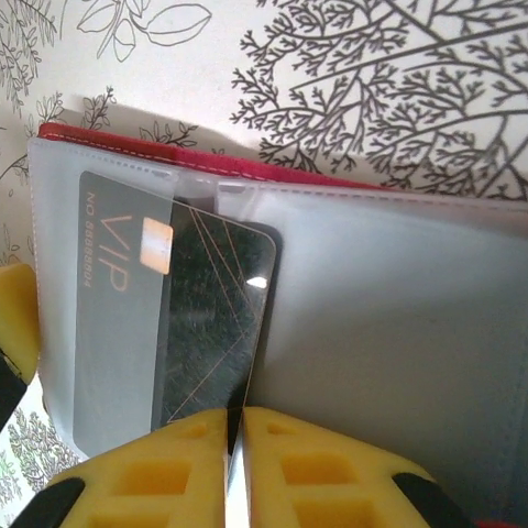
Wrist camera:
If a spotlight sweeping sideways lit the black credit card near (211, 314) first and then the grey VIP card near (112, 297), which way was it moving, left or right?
Left

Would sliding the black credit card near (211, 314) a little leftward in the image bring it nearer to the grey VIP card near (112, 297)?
Yes

